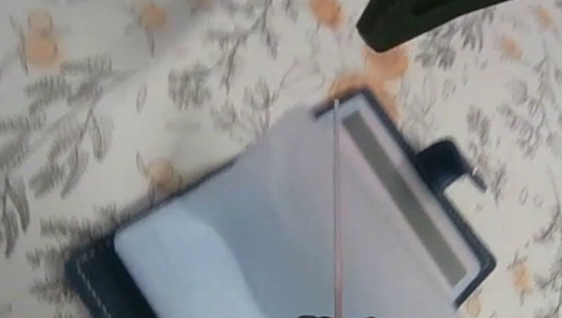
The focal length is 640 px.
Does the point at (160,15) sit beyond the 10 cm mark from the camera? yes
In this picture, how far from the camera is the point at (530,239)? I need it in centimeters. 32.0
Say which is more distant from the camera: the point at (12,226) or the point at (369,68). point at (369,68)
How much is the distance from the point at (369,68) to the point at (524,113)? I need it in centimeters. 11.3
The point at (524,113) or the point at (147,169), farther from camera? point at (524,113)
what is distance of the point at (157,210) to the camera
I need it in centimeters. 22.0
